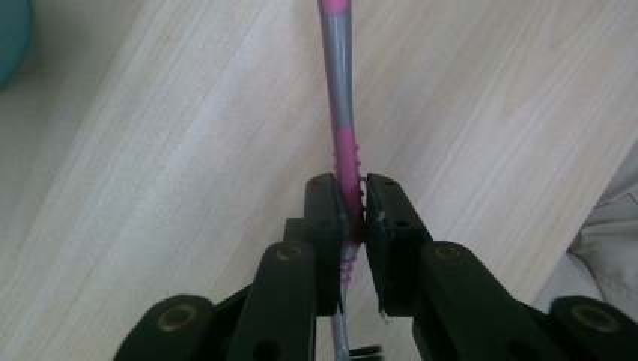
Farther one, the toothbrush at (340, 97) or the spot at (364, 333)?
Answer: The spot at (364, 333) is further away.
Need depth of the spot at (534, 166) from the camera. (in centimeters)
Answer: Estimated at 16.2cm.
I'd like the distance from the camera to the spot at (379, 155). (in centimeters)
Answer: Around 15.0cm.
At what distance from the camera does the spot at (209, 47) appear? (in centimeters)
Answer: I'd estimate 13.3cm.
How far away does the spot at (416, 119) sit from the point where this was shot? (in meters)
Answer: 0.151m or so.
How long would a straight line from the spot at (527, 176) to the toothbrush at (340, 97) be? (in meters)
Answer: About 0.125m, straight-line.
